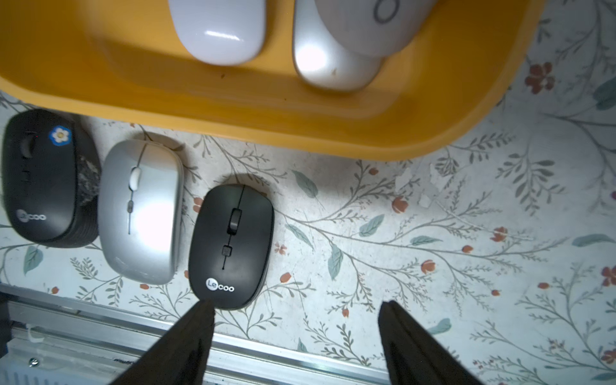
Q: Reading the picture upward from its lower edge, which comes last, the white mouse at (219, 27) or the black mouse at (234, 225)?
A: The white mouse
Q: Which border of the frame, right or left, lies furthest from the grey mouse at (142, 178)?
A: Right
Q: What sign is the grey mouse at (142, 178)'s horizontal offset from centre if rightward counts as positive, positive or negative?
A: Negative
